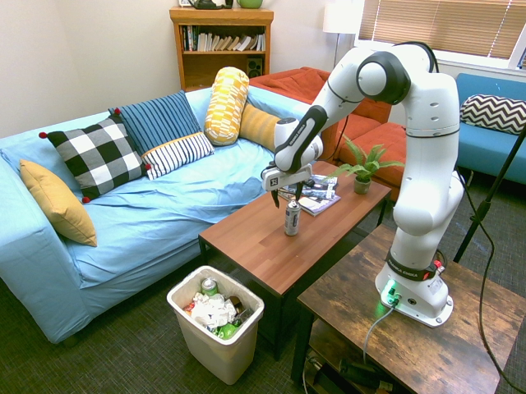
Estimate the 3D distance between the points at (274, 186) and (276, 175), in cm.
4.7
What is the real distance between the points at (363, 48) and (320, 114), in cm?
18.3
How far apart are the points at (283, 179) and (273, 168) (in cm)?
6.1
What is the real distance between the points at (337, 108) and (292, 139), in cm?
15.5
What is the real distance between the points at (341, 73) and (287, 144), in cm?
25.3
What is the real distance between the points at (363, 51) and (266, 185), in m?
0.551
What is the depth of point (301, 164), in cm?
101.0
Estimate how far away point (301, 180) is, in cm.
123.5
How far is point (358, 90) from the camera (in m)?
0.814
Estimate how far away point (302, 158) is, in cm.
99.4
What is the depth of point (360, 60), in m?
0.770
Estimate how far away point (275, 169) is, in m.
1.174
